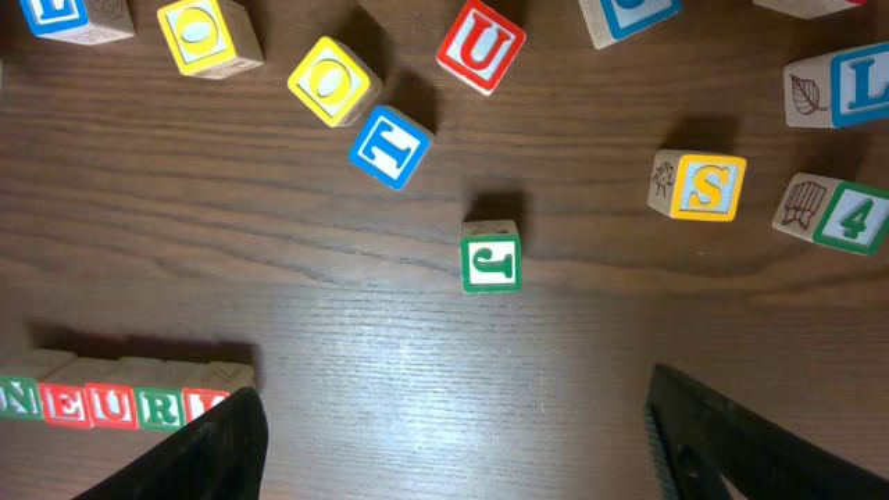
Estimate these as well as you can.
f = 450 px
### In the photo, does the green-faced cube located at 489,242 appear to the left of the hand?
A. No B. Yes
A.

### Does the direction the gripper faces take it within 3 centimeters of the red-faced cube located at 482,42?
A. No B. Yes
A.

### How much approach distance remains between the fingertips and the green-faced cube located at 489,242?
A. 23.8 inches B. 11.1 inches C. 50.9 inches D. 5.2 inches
D.

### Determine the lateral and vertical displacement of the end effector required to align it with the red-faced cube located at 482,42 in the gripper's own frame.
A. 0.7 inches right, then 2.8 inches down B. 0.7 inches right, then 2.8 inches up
B.

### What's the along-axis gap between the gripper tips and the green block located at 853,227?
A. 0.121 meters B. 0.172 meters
A.

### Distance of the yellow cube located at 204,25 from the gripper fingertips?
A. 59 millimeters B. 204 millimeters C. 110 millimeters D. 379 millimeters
B.

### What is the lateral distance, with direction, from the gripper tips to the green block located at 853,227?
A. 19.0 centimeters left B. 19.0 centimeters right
B.

